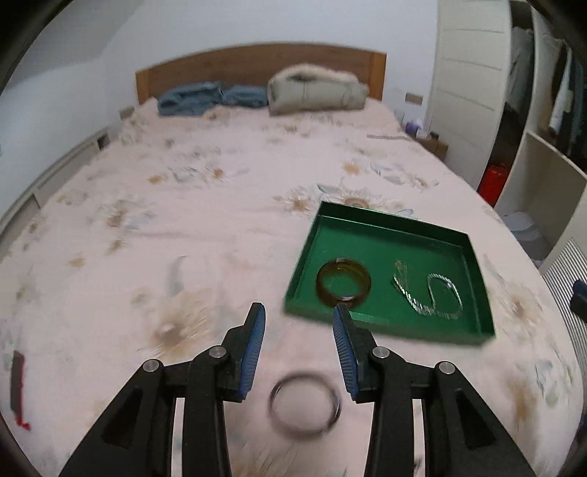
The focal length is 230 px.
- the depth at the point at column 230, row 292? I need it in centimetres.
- Its depth is about 29.8 centimetres.
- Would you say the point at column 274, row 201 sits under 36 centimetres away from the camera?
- no
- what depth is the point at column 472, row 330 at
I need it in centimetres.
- Estimated at 25.0 centimetres.
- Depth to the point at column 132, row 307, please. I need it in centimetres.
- 26.4 centimetres from the camera.
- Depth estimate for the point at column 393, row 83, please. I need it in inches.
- It's roughly 50.8 inches from the lens.
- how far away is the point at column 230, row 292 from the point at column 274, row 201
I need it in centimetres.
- 22.5 centimetres
